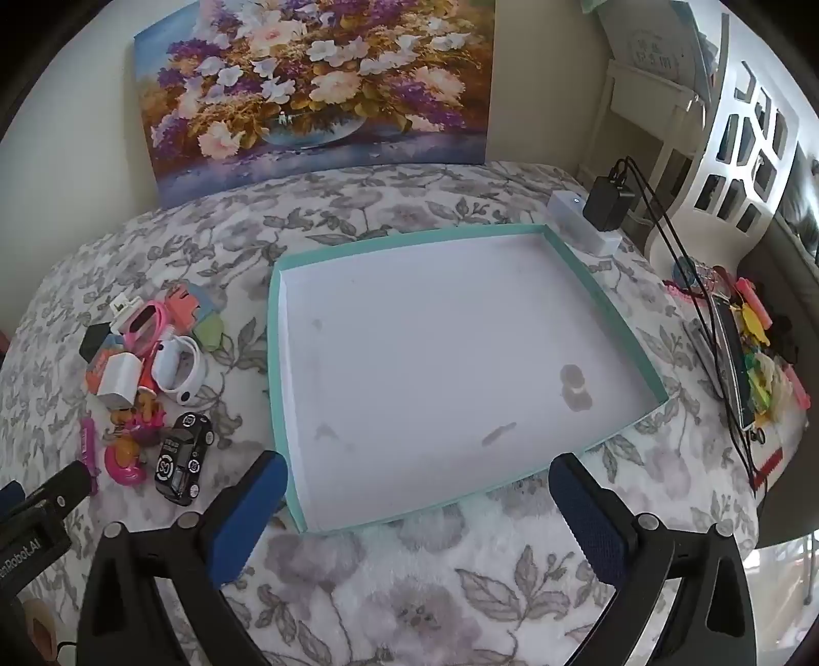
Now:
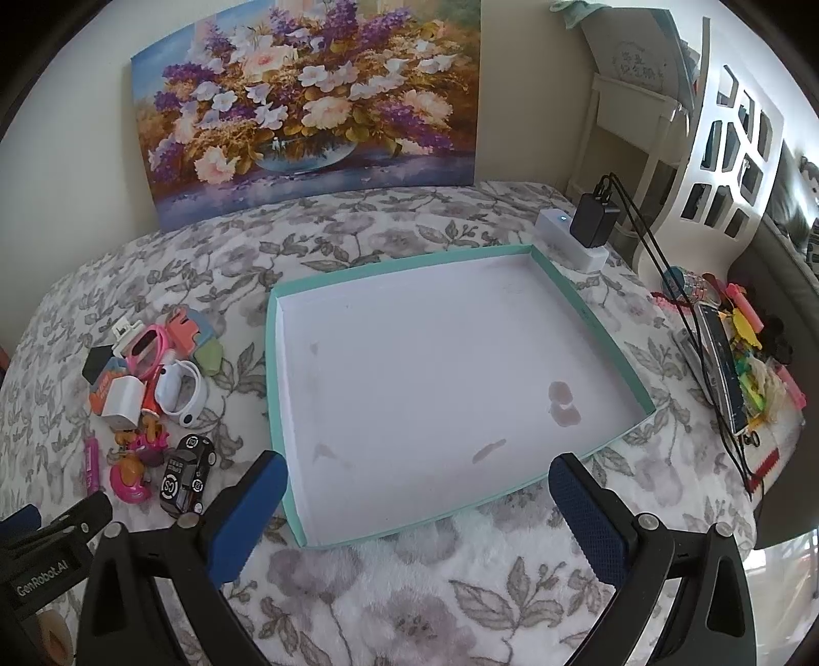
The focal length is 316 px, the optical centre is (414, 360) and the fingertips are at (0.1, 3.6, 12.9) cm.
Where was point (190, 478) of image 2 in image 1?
[186, 458]
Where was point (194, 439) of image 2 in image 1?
[191, 418]
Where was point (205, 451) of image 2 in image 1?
[202, 430]
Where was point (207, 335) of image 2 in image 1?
[207, 310]
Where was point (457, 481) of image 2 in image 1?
[465, 465]
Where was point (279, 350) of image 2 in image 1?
[281, 325]
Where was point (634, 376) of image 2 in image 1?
[648, 362]
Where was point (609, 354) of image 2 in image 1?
[623, 339]
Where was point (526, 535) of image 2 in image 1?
[536, 523]
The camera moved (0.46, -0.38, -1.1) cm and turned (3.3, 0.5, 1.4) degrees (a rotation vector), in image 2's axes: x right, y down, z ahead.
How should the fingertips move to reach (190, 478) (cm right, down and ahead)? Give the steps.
In image 1: (186, 458)
Lens distortion: too large to triangulate
Depth ≈ 17.9 cm
Right of the camera ≈ -16.7 cm
Down from the camera ≈ 8.7 cm
From the fingertips = (right, down, depth) - fingertips = (-16.7, 8.7, 17.9) - (0.1, 3.6, 12.9) = (-16.8, 5.1, 5.0) cm
Between the fingers? no
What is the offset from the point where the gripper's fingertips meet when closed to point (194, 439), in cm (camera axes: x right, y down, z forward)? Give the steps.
In image 1: (191, 418)
Lens distortion: too large to triangulate
Depth ≈ 20.2 cm
Right of the camera ≈ -17.7 cm
Down from the camera ≈ 6.3 cm
From the fingertips = (right, down, depth) - fingertips = (-17.7, 6.3, 20.2) - (0.1, 3.6, 12.9) = (-17.8, 2.7, 7.3) cm
Between the fingers? no
